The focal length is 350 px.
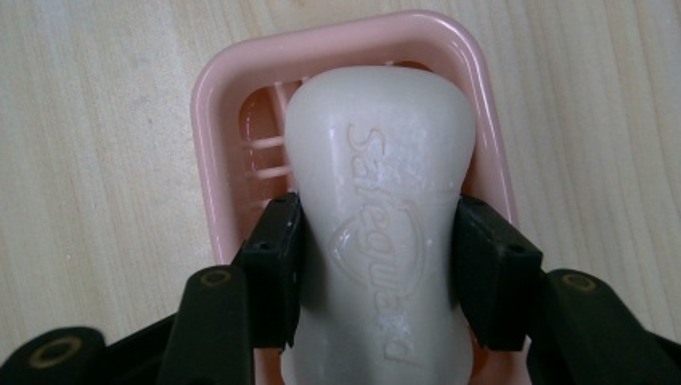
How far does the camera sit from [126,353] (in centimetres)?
6.1

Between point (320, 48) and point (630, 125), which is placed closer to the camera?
point (320, 48)

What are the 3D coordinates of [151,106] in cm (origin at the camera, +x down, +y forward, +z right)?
(-3.2, 12.9, -7.0)

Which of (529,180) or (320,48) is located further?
(529,180)

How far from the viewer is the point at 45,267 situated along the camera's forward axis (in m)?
0.130

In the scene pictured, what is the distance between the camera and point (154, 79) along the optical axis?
129mm

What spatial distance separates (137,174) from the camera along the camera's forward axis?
0.425 ft

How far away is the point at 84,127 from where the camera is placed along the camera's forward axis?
5.11 inches

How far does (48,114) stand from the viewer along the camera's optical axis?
13.0cm

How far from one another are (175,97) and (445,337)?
12.0 centimetres

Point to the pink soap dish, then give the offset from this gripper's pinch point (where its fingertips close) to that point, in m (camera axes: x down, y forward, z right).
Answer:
(217, 103), offset (-0.031, -0.016, -0.043)

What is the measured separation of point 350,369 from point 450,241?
3.5 cm

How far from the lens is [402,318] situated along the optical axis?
70mm

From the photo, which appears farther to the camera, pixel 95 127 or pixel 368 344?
pixel 95 127

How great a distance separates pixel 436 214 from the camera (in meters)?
0.073

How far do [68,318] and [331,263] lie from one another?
0.394 ft

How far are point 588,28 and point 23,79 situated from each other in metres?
0.212

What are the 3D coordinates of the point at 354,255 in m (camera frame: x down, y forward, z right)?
(0.013, 0.071, 0.003)
